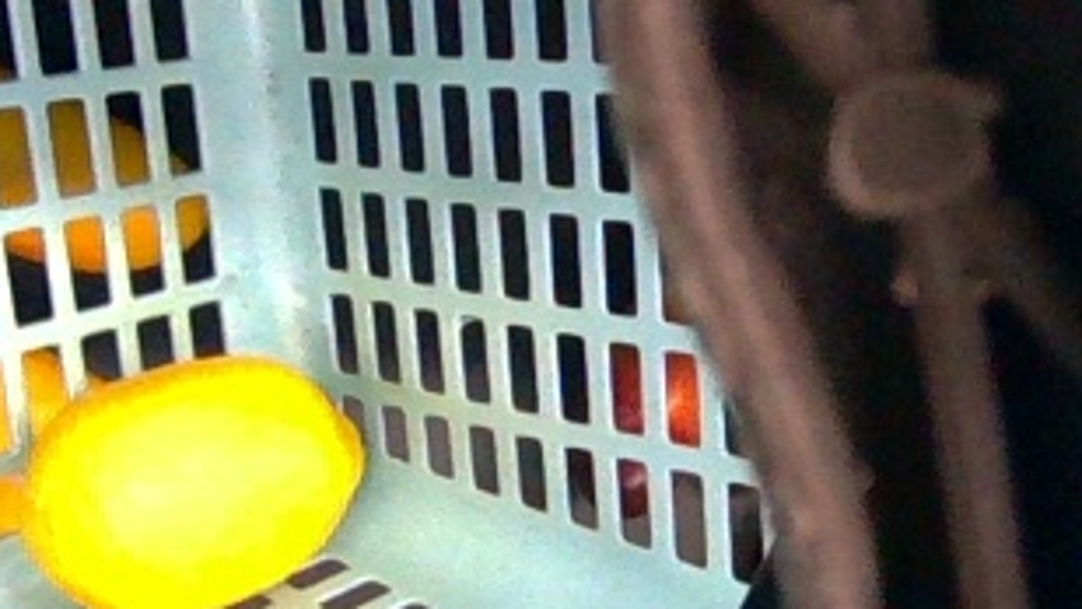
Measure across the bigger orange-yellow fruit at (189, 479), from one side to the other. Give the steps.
Physical size: about 5.5 cm
Opposite edges: (154, 373), (229, 599)
Size in pixels = sqrt((229 - 154)^2 + (599 - 373)^2) = 238 px
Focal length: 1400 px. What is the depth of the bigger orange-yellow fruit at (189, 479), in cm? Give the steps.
Depth = focal length * physical size / size in pixels = 1400 * 5.5 / 238 = 32.4 cm
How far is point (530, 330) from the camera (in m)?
0.318
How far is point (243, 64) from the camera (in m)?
0.338
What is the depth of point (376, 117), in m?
0.332
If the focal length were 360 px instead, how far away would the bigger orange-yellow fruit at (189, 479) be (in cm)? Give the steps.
Depth = focal length * physical size / size in pixels = 360 * 5.5 / 238 = 8.3 cm
